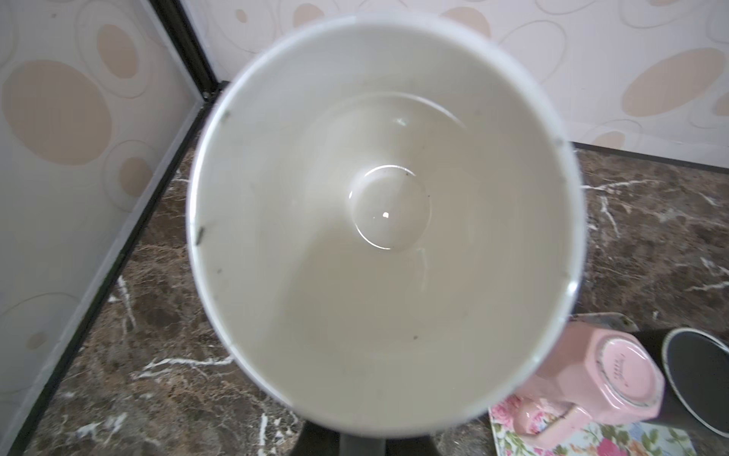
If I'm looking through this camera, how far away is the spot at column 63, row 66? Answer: About 28.8cm
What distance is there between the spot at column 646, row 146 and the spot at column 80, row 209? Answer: About 91.2cm
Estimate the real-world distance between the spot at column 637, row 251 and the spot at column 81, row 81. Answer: About 78.0cm
